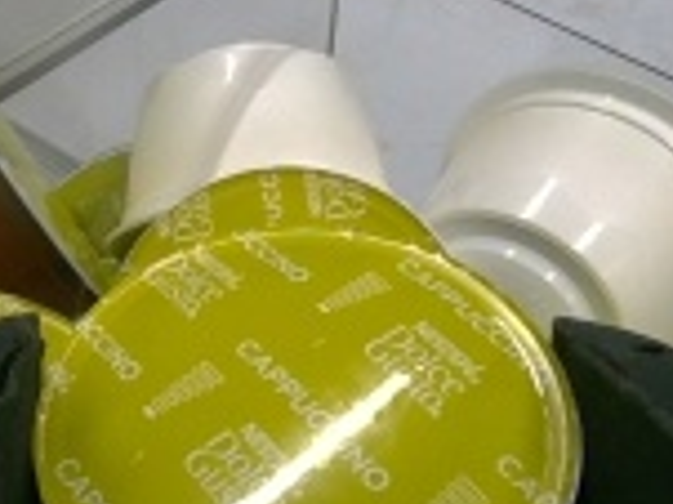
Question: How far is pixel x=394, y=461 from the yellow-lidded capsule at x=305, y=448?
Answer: 0.3 in

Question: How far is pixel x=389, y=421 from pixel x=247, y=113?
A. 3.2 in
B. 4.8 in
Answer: A.

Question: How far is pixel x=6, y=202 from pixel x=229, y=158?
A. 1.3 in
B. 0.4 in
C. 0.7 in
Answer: A.

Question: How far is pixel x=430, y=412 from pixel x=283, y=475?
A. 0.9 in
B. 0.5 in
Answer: B.

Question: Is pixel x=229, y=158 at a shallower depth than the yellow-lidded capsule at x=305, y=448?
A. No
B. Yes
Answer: A.

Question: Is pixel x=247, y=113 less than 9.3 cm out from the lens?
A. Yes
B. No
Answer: B.

